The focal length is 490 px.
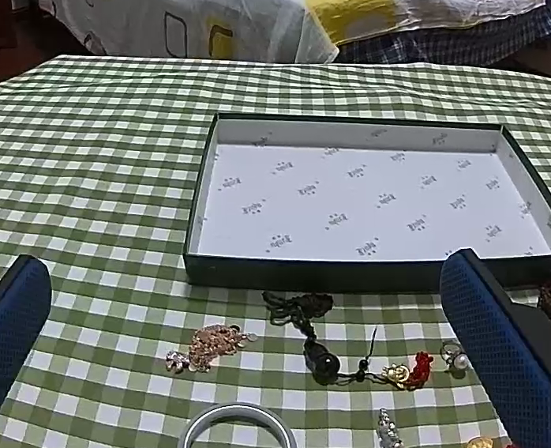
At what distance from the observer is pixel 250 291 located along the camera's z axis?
371 millimetres

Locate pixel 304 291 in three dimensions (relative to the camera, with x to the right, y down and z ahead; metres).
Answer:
(0.022, 0.052, 0.371)

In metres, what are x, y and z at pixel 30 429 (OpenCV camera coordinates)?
(-0.151, 0.140, 0.264)

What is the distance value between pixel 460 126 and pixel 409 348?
0.28 m

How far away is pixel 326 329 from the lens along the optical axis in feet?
1.14

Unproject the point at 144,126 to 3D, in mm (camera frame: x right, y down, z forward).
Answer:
(-151, -110, 538)

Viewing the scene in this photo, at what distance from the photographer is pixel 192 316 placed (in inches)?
13.79

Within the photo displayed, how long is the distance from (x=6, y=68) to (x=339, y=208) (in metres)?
1.89

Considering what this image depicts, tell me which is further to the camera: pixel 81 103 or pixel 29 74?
pixel 29 74

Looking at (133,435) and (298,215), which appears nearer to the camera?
(133,435)

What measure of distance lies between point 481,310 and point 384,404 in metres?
0.23

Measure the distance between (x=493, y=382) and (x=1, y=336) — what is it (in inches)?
3.88

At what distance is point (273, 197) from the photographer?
0.46 m

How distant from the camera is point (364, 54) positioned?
848 millimetres

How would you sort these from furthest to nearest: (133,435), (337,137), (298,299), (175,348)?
1. (337,137)
2. (298,299)
3. (175,348)
4. (133,435)

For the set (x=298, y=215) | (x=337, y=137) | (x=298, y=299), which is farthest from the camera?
(x=337, y=137)

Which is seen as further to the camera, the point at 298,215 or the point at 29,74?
the point at 29,74

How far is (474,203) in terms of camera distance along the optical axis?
18.06 inches

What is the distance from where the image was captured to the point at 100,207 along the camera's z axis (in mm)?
432

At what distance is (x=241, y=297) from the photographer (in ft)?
1.20

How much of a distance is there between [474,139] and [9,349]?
52.8 centimetres

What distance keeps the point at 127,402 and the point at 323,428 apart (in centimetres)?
12.4

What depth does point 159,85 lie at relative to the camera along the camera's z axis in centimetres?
61.5
